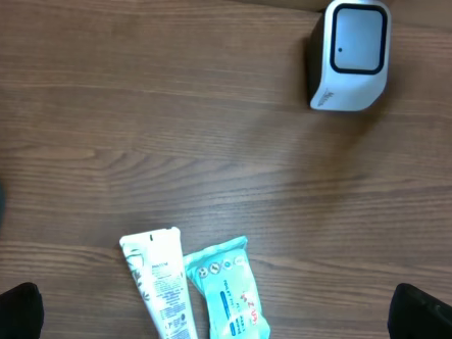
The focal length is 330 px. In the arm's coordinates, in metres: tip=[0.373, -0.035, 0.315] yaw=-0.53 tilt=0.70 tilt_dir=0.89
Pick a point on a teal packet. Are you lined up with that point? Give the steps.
Teal packet: pixel (219, 272)
Going straight down, the gripper lands at: (177, 273)
Error right in the image ≈ 0.049 m
Error up in the image ≈ 0.002 m
Image right, in the arm's axes = (cos(yaw), sin(yaw)) = (cos(-0.53), sin(-0.53)) = (0.863, -0.506)
Image up, in the arm's axes = (-sin(yaw), cos(yaw)) = (0.506, 0.863)
Move = error right * image right + error up * image up = 0.049 * (0.863, -0.506) + 0.002 * (0.506, 0.863) = (0.043, -0.023) m
Goal = tip + move = (0.373, -0.035) + (0.043, -0.023) = (0.416, -0.058) m
Distance to move = sqrt(0.043^2 + (-0.023)^2) = 0.049 m
Lined up (within 0.02 m)? 0.049 >= 0.02, so no
